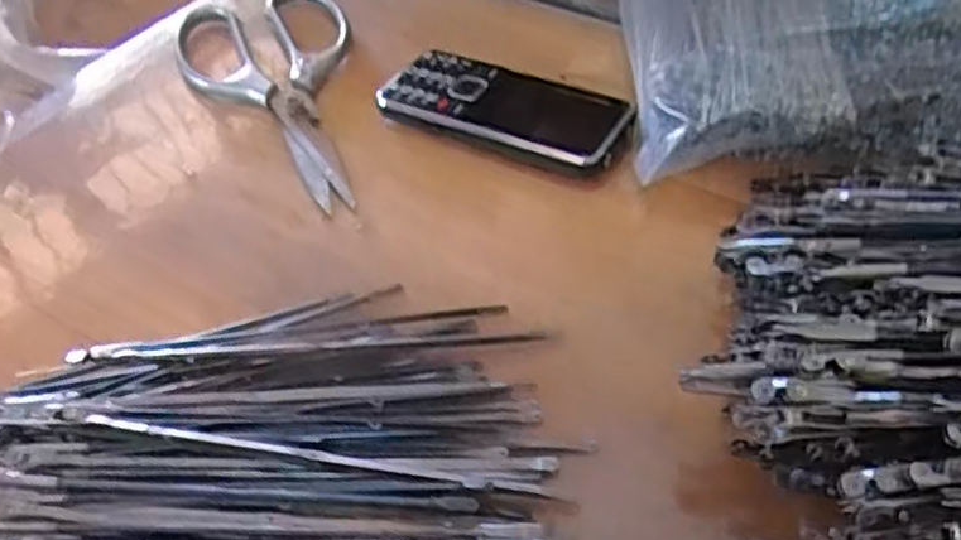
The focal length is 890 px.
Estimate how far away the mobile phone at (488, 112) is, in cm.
44.7
